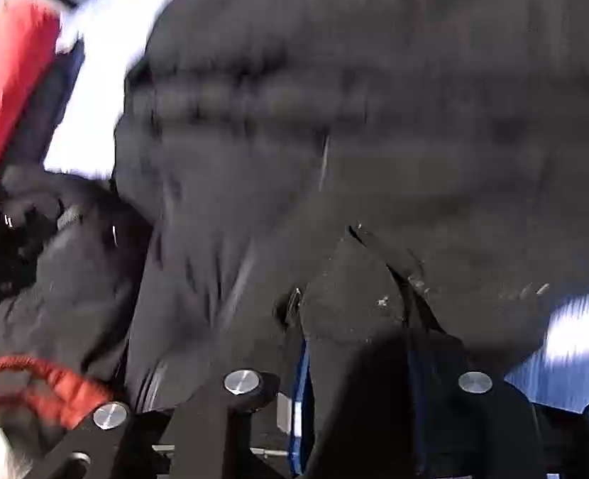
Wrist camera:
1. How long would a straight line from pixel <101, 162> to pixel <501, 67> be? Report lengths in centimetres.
41.1
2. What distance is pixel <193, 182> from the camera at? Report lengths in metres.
0.341
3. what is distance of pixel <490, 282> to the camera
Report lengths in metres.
0.223
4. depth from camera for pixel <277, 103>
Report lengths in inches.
11.5
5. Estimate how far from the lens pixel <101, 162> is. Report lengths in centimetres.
44.9
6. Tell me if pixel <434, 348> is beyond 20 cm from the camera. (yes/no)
No.
